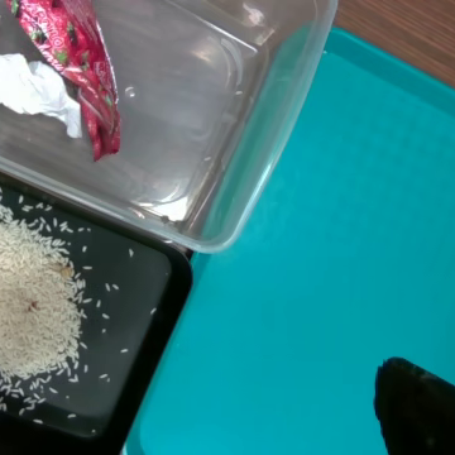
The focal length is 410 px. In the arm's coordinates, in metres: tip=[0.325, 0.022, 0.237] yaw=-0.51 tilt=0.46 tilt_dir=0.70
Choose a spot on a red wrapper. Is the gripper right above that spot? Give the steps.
Red wrapper: at (58, 20)
Going straight down, the gripper lands at: (130, 260)
Offset right in the picture: about -0.052 m
Offset up in the picture: about 0.171 m
Picture right, in the arm's axes = (cos(yaw), sin(yaw)) = (cos(-0.51), sin(-0.51)) = (0.873, -0.488)
Picture up, in the arm's axes = (-sin(yaw), cos(yaw)) = (0.488, 0.873)
Move = offset right * picture right + offset up * picture up = -0.052 * (0.873, -0.488) + 0.171 * (0.488, 0.873) = (0.038, 0.175) m
New position = tip + move = (0.325, 0.022) + (0.038, 0.175) = (0.363, 0.197) m
Length of the move = sqrt(0.038^2 + 0.175^2) = 0.179 m
Lined up (within 0.02 m)? 0.179 >= 0.02, so no
